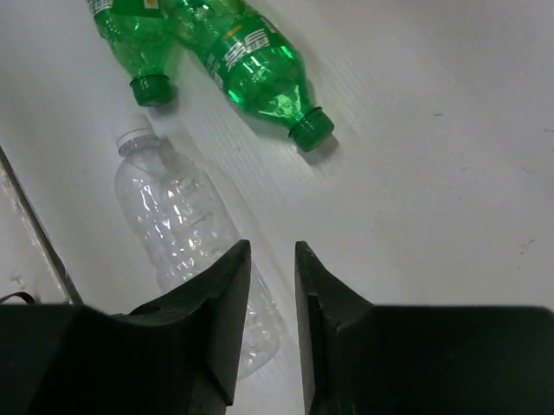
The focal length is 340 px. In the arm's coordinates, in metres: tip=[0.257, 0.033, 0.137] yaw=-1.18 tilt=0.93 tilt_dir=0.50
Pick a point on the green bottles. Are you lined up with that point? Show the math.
Green bottles: at (255, 56)
Spot straight below the gripper: (300, 236)
Gap right in the image ≈ -0.025 m
Gap up in the image ≈ 0.123 m
Image right, in the arm's axes = (cos(yaw), sin(yaw)) = (cos(-1.18), sin(-1.18)) = (0.381, -0.925)
Image up, in the arm's axes = (-sin(yaw), cos(yaw)) = (0.925, 0.381)
Move = gap right * image right + gap up * image up = -0.025 * (0.381, -0.925) + 0.123 * (0.925, 0.381) = (0.104, 0.070) m
Target = tip + move = (0.257, 0.033) + (0.104, 0.070) = (0.361, 0.103) m
Distance to move = sqrt(0.104^2 + 0.070^2) = 0.125 m
Lined up (within 0.02 m)? 0.125 >= 0.02, so no
